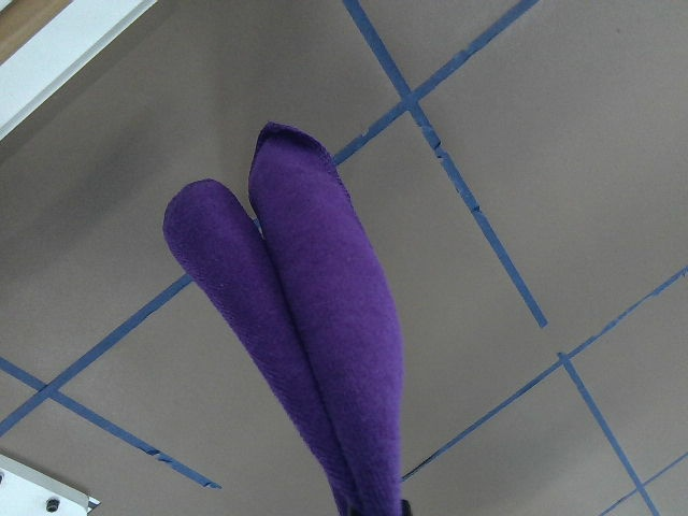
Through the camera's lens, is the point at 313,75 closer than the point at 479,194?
Yes

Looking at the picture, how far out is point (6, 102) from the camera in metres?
0.33

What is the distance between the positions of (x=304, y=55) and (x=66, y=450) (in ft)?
1.38

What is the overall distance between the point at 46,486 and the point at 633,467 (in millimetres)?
826

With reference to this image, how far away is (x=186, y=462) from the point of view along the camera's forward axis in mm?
524

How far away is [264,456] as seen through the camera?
1.815 ft

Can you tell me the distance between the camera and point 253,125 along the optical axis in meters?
0.39

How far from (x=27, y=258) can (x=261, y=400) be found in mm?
252

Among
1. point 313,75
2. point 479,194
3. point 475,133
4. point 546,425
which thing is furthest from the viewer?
point 546,425

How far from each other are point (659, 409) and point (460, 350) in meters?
0.40

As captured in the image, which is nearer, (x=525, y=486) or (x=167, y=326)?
(x=167, y=326)

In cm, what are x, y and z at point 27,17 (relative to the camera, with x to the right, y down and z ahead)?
(-14.7, -11.3, 23.1)

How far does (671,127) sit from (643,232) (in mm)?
119

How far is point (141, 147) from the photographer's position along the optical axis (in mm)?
370

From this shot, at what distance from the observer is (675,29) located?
1.481 ft

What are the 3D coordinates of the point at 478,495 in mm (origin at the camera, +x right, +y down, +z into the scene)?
(191, 333, 710)

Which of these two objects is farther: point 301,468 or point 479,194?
point 301,468

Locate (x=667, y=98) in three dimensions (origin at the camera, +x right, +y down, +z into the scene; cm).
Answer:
(31.4, -15.8, 48.4)

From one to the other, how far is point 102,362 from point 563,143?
0.47 m

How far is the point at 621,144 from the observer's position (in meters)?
0.49

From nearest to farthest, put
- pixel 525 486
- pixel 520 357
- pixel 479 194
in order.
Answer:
pixel 479 194 → pixel 520 357 → pixel 525 486

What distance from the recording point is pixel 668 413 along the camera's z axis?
29.72 inches

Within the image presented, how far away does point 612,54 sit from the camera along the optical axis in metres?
0.45
